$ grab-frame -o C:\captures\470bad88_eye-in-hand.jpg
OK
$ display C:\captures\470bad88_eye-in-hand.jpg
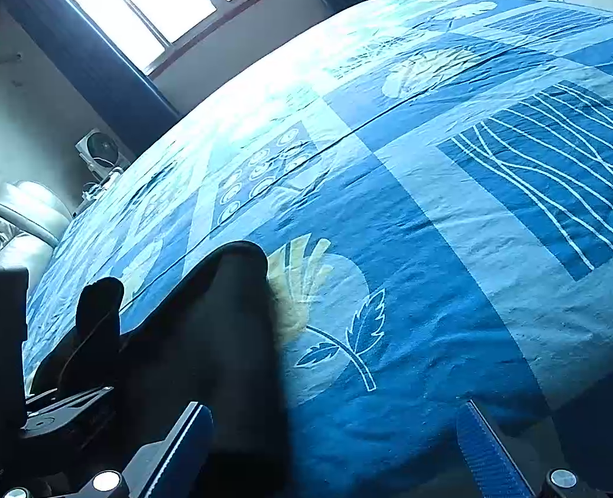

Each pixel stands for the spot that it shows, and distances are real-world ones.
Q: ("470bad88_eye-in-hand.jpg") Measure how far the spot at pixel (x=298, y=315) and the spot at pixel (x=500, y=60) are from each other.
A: 34.4 cm.
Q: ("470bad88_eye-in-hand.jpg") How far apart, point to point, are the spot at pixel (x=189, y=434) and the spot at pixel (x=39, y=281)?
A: 177.2 cm.
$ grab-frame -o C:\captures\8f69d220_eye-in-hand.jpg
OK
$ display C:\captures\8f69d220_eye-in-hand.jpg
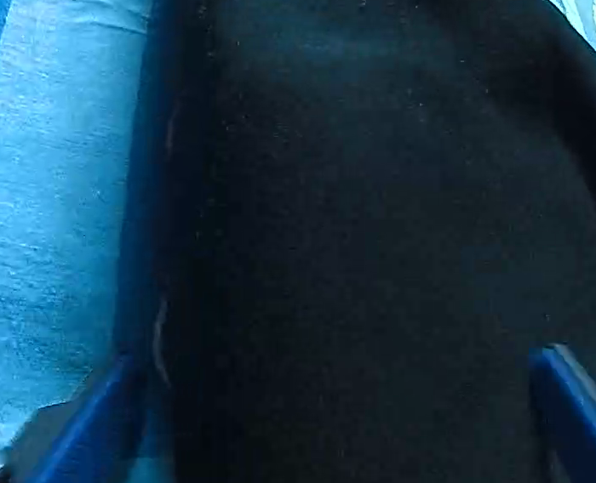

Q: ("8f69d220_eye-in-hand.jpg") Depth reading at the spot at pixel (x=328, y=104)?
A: 11.6 cm.
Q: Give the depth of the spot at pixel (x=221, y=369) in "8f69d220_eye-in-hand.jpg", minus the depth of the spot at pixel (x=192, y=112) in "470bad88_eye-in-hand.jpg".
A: -139.2 cm.
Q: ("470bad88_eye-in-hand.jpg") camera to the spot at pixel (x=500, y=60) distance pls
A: 31.8 cm.
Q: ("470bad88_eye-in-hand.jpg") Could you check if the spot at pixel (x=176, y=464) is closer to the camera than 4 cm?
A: No.
